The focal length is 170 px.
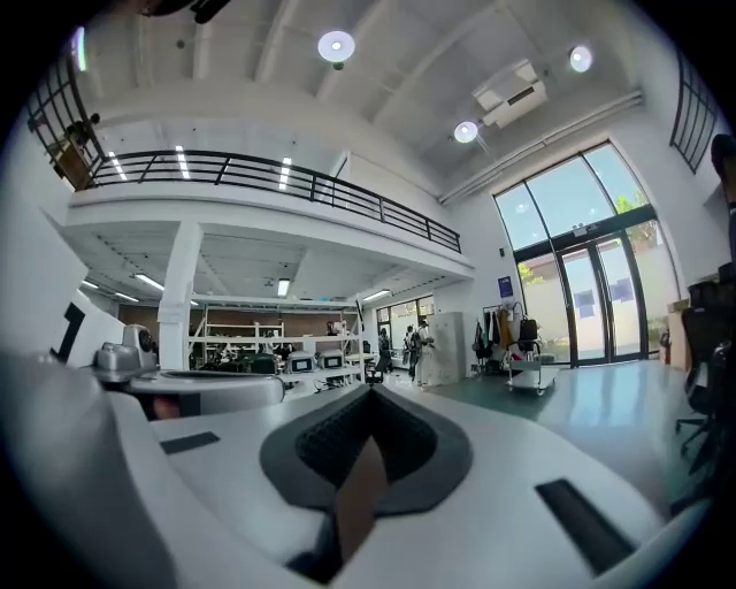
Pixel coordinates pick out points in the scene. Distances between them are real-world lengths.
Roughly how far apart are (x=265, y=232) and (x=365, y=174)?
2.623m

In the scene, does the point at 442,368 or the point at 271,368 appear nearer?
the point at 271,368

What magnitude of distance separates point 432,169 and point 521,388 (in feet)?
18.841

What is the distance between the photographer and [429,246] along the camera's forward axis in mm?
3207

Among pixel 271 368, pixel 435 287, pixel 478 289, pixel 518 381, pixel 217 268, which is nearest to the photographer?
pixel 271 368

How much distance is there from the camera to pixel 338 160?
3.727 m

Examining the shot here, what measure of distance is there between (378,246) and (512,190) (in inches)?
159.35

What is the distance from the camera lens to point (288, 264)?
3.197m

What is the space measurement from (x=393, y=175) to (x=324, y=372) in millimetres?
4465

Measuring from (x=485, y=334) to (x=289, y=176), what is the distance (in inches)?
187.19

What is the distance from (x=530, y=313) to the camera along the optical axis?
3.055m

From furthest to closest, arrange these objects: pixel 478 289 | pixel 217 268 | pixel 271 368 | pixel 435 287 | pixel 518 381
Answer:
pixel 435 287
pixel 478 289
pixel 217 268
pixel 518 381
pixel 271 368

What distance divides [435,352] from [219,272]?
18.325ft

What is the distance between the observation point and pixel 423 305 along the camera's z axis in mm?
5633

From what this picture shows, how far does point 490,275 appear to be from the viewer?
148.04 inches

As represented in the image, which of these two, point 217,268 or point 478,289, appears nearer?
point 217,268

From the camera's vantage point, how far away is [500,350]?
3.221 meters

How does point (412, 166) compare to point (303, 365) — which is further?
point (412, 166)

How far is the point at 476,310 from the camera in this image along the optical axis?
3987mm

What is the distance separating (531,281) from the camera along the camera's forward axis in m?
3.072

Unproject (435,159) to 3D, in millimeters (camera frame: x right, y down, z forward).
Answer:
(1790, -3853, 4055)

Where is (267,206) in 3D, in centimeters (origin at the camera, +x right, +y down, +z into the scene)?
(-123.4, -103.7, 173.6)

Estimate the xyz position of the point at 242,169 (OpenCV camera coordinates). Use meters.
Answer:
(-1.979, -1.900, 1.930)
